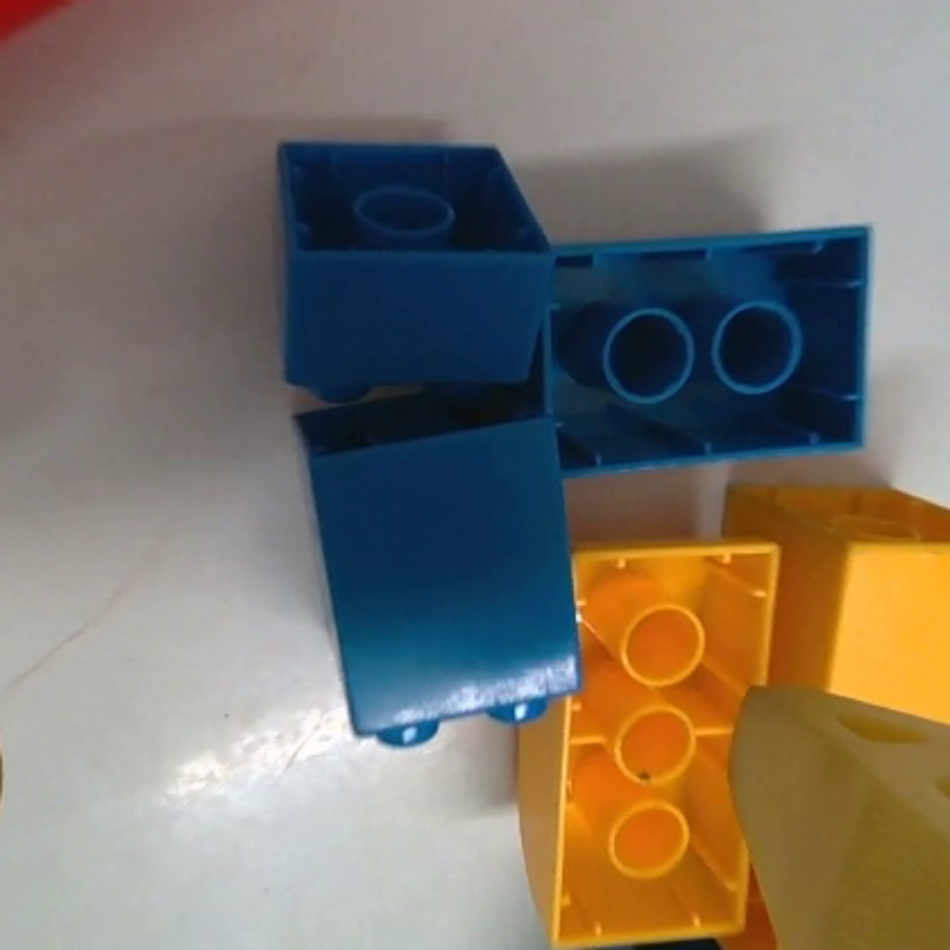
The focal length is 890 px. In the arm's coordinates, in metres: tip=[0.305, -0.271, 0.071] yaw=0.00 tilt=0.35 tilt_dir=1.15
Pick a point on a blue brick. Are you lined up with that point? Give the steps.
Blue brick: at (438, 567)
Spot straight below the gripper: (338, 657)
Gap right in the picture ≈ 0.012 m
Gap up in the picture ≈ 0.011 m
Picture right, in the arm's axes = (cos(yaw), sin(yaw)) = (cos(0.00), sin(0.00)) = (1.000, 0.000)
Picture up, in the arm's axes = (-sin(yaw), cos(yaw)) = (0.000, 1.000)
Move = gap right × picture right + gap up × picture up = 0.012 × (1.000, 0.000) + 0.011 × (0.000, 1.000) = (0.012, 0.011) m
New position = tip + move = (0.305, -0.271) + (0.012, 0.011) = (0.317, -0.260) m
Distance to move = √(0.012² + 0.011²) = 0.016 m
Lined up (within 0.02 m)? 0.016 < 0.02, so yes
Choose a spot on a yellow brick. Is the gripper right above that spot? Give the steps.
Yellow brick: at (647, 765)
Spot straight below the gripper: (338, 657)
Gap right in the picture ≈ 0.047 m
Gap up in the picture ≈ -0.025 m
Picture right, in the arm's axes = (cos(yaw), sin(yaw)) = (cos(0.00), sin(0.00)) = (1.000, 0.000)
Picture up, in the arm's axes = (-sin(yaw), cos(yaw)) = (0.000, 1.000)
Move = gap right × picture right + gap up × picture up = 0.047 × (1.000, 0.000) + (-0.025) × (0.000, 1.000) = (0.047, -0.025) m
New position = tip + move = (0.305, -0.271) + (0.047, -0.025) = (0.352, -0.296) m
Distance to move = √(0.047² + (-0.025)²) = 0.053 m
Lined up (within 0.02 m)? 0.053 ≥ 0.02, so no
